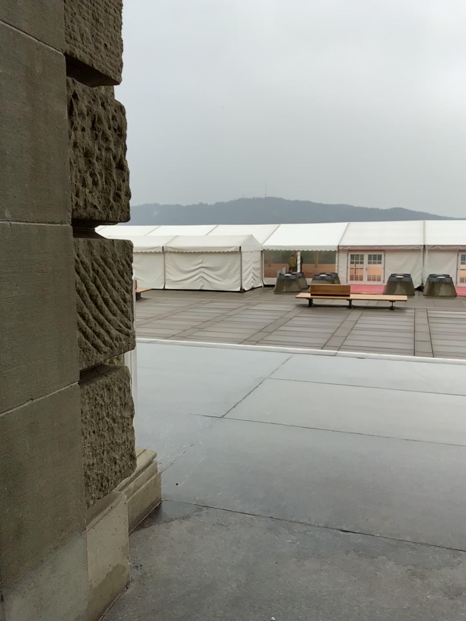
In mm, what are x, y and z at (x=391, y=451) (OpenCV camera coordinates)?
(1055, 960, 3488)

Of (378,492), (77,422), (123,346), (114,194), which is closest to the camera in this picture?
(77,422)

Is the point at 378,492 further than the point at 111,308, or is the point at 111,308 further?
the point at 378,492

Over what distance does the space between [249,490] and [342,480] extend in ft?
1.85

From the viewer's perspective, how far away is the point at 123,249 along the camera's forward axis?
1990mm

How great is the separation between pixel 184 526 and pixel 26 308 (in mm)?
1606

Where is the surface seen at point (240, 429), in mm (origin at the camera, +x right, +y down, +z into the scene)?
(48, 919, 3943)

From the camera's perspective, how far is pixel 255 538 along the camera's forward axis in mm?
2479

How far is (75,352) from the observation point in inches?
65.8

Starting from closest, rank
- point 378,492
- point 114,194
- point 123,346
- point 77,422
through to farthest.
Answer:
1. point 77,422
2. point 114,194
3. point 123,346
4. point 378,492

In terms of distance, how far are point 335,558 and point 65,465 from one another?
134 centimetres

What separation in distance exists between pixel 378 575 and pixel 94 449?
133 cm

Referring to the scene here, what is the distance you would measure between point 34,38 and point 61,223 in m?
0.51

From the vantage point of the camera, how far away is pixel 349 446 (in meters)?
3.58

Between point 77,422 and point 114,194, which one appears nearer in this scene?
point 77,422

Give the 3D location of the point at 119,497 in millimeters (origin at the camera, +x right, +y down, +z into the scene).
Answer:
(-456, 748, 2055)

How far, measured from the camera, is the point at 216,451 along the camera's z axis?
3.52 meters

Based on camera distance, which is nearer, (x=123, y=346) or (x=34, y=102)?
(x=34, y=102)

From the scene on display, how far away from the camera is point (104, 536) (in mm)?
1970

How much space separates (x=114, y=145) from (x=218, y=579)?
178 cm

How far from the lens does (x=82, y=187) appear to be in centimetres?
172

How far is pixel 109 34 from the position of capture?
1.78 metres

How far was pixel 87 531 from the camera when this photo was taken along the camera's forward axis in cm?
181
